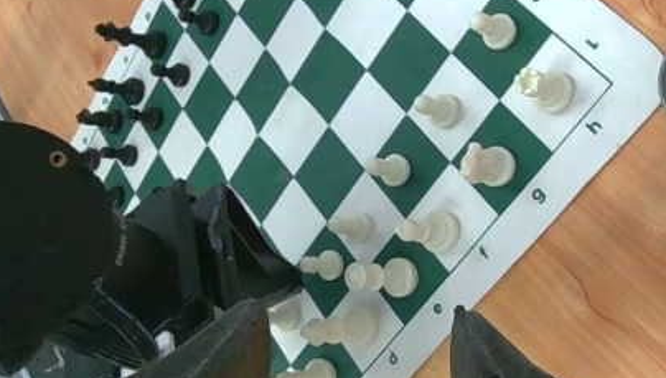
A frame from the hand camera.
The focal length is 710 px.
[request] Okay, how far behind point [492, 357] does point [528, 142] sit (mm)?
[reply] 203
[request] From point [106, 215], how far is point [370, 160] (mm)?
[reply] 192
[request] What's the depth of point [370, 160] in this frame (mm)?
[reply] 368
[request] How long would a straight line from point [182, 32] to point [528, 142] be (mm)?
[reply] 270
